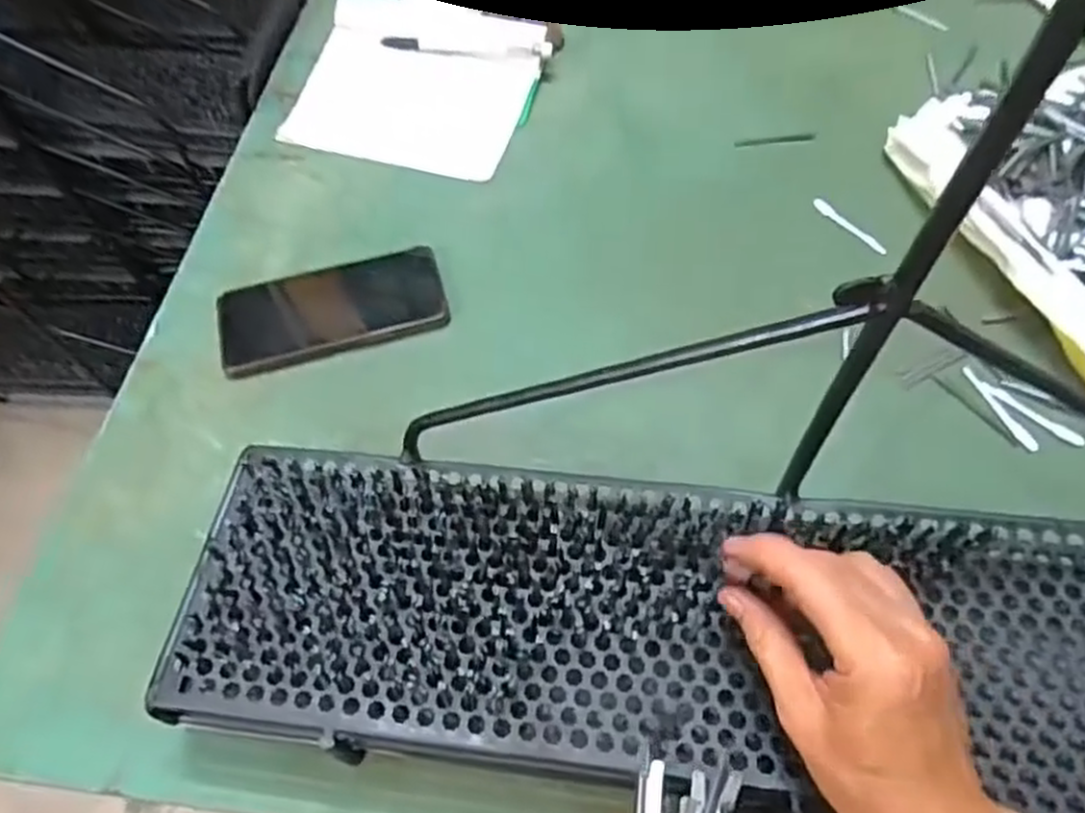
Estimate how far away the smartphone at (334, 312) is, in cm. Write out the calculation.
Edge pixels: (218, 337), (443, 284)
Real size across the view ~ 16.8 cm
Apparent size = sqrt((443 - 218)**2 + (337 - 284)**2) = 231 px
Focal length ~ 770 px
Distance = focal length * real size / apparent size = 770 * 16.8 / 231 = 56.0 cm
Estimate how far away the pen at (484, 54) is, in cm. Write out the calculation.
Edge pixels: (380, 42), (539, 55)
Real size across the view ~ 14.5 cm
Apparent size = sqrt((539 - 380)**2 + (55 - 42)**2) = 160 px
Distance = focal length * real size / apparent size = 770 * 14.5 / 160 = 69.8 cm
